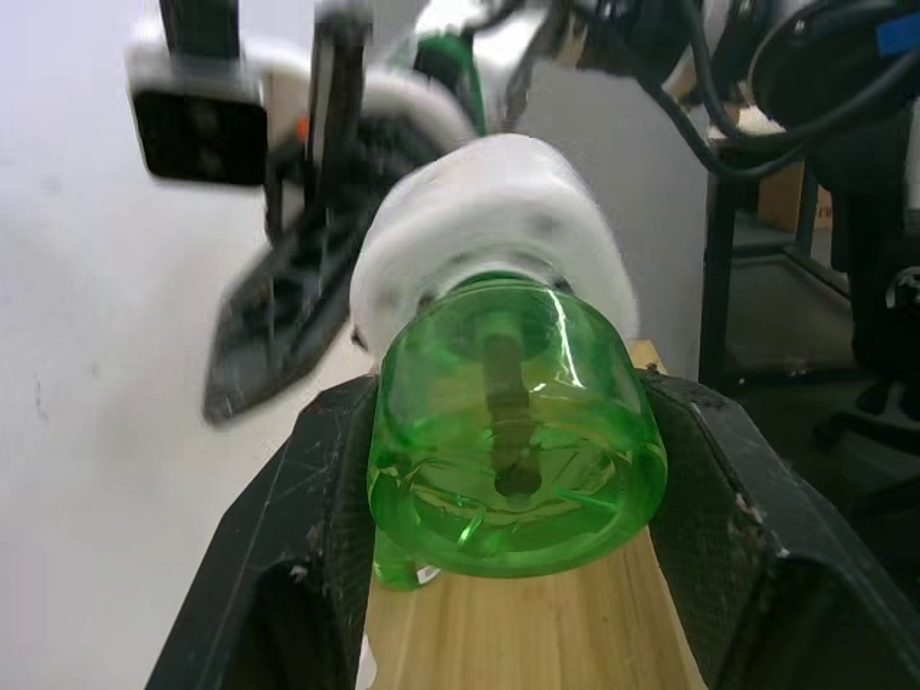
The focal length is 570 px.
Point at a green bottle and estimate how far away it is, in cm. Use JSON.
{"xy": [519, 466], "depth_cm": 7.5}
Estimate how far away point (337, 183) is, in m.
0.162
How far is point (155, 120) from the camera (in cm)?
17.5
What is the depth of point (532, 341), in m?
0.079
